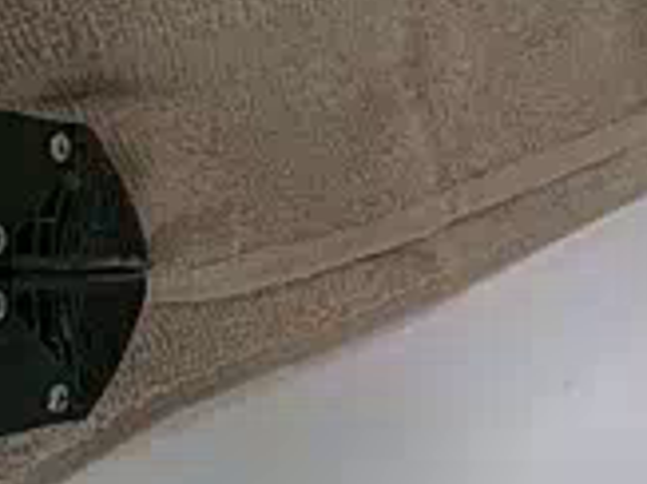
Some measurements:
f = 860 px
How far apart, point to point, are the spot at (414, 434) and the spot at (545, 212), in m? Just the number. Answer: 0.085
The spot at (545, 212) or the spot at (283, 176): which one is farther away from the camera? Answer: spot at (545, 212)
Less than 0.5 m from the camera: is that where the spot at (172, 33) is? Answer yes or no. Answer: Yes.
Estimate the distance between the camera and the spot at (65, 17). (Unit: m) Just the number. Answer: 0.211
